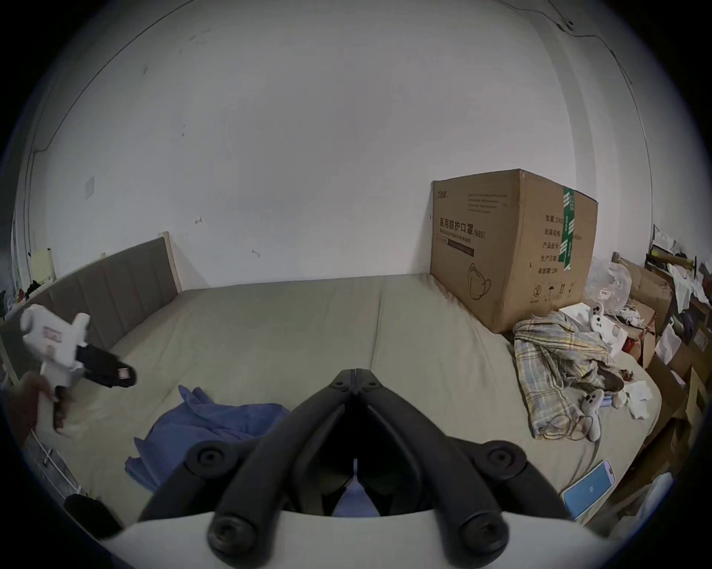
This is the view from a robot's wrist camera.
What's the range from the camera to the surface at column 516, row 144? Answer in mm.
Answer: 848 mm.
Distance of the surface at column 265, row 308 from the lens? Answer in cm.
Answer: 78.1 cm.
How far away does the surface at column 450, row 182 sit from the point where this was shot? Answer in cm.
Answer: 78.2 cm.
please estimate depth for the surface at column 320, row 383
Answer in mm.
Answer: 430 mm.
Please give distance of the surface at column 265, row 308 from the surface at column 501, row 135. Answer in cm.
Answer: 155.8 cm.
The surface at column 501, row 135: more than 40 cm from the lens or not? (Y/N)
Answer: Y.
